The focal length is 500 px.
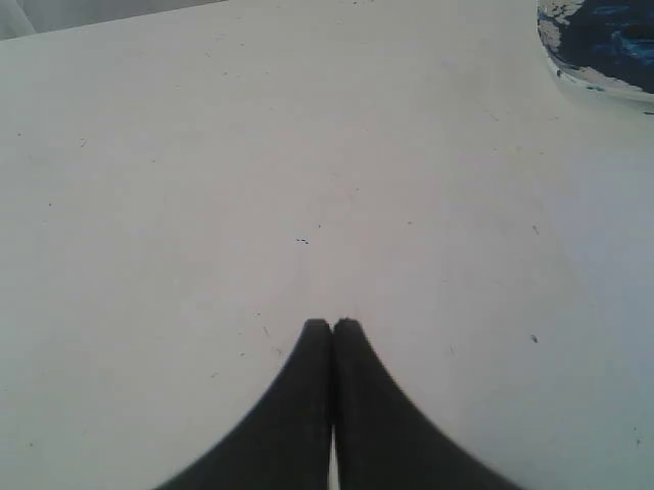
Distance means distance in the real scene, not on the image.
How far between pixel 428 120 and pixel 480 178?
0.269 feet

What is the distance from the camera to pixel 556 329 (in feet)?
0.813

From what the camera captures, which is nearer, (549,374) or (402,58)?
(549,374)

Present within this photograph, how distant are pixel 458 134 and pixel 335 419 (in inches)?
12.74

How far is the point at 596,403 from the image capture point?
0.220m

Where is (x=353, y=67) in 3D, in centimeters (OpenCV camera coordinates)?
(2.7, -14.8, 48.1)

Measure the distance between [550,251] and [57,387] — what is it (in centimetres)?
27.8

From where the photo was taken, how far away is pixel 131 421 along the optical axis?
0.816ft

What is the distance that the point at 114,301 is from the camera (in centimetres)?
31.1

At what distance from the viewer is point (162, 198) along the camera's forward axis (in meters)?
0.382

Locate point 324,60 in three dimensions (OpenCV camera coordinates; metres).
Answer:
(-0.001, -0.161, 0.502)

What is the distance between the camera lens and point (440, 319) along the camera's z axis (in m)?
0.264

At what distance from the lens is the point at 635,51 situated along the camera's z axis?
41.3 cm

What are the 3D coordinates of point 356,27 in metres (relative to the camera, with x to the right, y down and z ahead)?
(0.033, -0.211, 0.545)

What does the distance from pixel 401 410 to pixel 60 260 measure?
330mm

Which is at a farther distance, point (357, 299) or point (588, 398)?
point (357, 299)

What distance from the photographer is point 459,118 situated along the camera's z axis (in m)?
0.397

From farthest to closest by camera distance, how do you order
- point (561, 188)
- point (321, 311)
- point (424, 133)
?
point (424, 133) → point (561, 188) → point (321, 311)

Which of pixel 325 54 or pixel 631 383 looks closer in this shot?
pixel 631 383

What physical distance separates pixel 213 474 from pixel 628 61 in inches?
18.00

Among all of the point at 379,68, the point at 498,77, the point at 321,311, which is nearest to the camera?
the point at 321,311

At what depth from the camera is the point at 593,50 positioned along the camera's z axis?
0.424 m

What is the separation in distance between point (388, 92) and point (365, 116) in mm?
40
